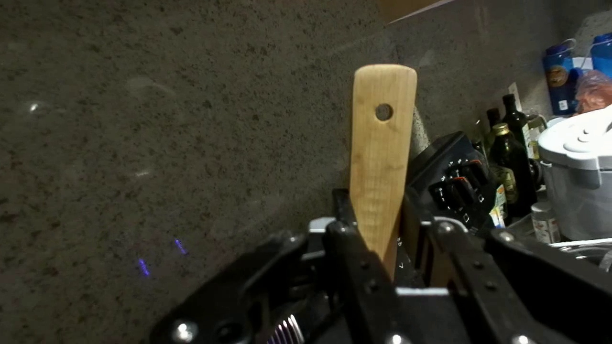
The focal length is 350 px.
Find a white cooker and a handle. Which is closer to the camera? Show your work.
White cooker: pixel (580, 191), depth ≈ 66.0 cm
Handle: pixel (380, 157), depth ≈ 15.0 cm
Comparison: 15.0 < 66.0
Answer: handle
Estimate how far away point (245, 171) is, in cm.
47.9
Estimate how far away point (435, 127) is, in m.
0.818
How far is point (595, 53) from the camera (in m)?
1.291
